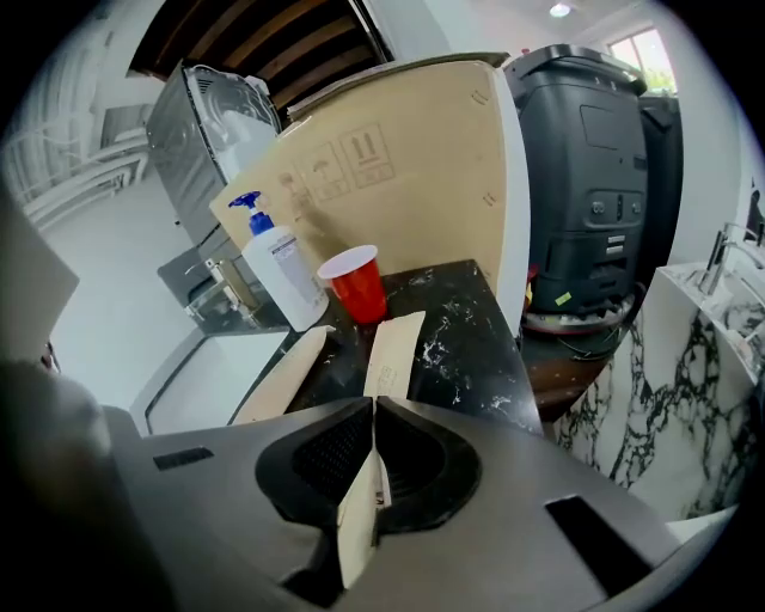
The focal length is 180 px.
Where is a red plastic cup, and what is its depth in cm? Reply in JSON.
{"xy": [355, 283], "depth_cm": 18.8}
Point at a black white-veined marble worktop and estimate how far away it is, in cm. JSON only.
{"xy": [466, 323], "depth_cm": 17.4}
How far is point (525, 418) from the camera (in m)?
0.103
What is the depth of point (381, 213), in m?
0.232
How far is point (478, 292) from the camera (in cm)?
20.3
